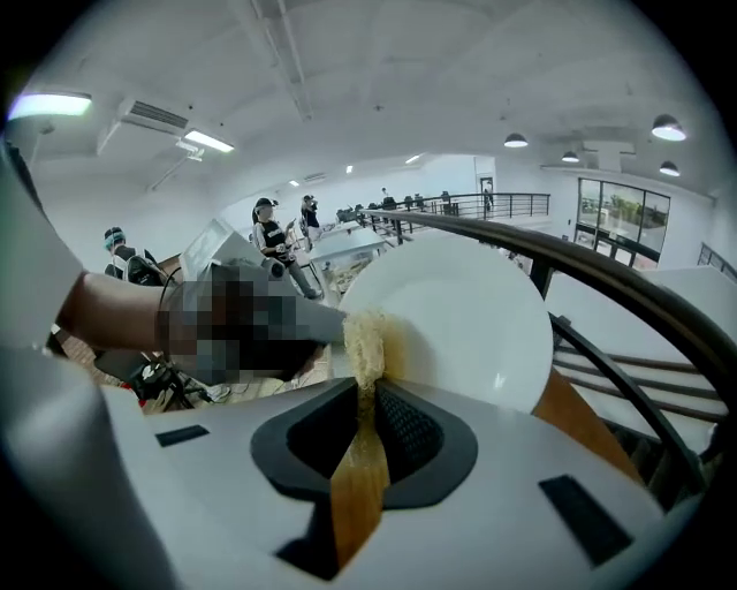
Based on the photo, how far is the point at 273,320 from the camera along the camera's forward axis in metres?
0.099

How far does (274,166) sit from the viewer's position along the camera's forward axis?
3.479 metres

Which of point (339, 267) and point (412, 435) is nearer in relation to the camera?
point (412, 435)

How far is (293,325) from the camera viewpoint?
0.107m

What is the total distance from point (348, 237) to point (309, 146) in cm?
301.2

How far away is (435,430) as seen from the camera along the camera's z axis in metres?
0.055

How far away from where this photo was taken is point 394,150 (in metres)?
3.632

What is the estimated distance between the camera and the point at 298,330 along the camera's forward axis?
10.9 cm

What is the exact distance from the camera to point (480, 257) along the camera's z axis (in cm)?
10.1

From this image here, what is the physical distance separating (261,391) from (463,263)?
180.8cm

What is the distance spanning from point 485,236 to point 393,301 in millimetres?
661

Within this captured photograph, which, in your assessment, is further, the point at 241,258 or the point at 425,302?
the point at 241,258

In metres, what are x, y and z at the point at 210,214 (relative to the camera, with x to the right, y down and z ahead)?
(-4.500, -2.307, 3.788)

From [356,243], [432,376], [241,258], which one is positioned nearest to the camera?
[432,376]

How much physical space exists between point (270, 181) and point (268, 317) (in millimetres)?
5420

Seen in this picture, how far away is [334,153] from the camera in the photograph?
358.5 cm

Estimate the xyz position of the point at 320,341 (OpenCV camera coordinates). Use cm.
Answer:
(-3.1, 3.4, 11.8)
